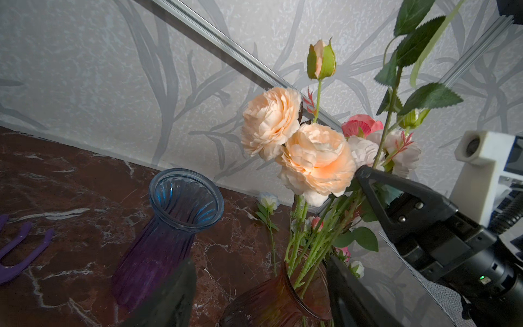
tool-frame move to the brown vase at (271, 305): right 0.017 meters, down 0.219 meters, forward 0.094 meters
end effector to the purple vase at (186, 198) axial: 0.171 meters
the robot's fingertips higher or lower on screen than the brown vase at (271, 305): higher
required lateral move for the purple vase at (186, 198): left
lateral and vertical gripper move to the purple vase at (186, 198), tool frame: left 0.117 meters, down 0.089 meters
